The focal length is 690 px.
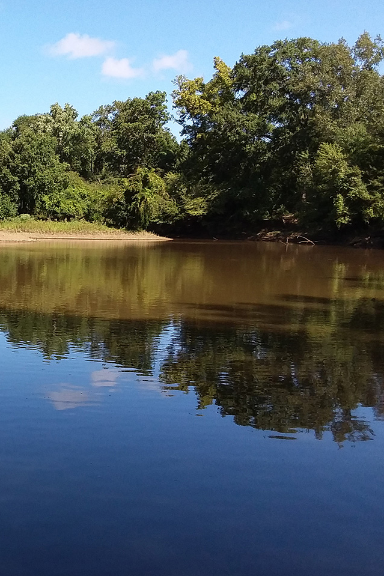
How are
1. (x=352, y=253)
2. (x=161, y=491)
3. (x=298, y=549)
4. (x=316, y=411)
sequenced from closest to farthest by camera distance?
(x=298, y=549) → (x=161, y=491) → (x=316, y=411) → (x=352, y=253)

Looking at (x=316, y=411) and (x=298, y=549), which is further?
(x=316, y=411)

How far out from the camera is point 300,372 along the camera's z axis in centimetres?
992

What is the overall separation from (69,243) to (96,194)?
61.7 ft

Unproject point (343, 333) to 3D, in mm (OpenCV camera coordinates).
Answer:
(2917, 879, 13245)

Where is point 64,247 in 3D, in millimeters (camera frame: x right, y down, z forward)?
(-7991, -2553, 43009)

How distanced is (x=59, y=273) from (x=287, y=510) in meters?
19.6

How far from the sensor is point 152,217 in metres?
62.8

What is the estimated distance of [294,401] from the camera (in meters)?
8.27

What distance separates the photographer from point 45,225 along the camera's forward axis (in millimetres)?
56485

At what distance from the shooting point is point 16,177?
59.8 meters

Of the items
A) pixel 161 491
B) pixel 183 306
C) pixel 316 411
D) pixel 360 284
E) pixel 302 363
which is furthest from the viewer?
pixel 360 284

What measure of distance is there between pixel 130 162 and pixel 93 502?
7144cm

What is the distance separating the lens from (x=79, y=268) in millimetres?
26668

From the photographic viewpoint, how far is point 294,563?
4.41 meters

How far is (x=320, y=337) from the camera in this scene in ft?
42.2

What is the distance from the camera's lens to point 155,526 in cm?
481

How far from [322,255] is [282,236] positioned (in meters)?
19.3

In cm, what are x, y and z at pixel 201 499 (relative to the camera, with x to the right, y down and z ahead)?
(7, 162, 528)

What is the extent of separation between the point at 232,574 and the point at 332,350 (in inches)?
303

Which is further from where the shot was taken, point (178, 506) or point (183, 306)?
point (183, 306)

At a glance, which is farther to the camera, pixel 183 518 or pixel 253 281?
pixel 253 281

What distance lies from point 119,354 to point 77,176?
60.4 m
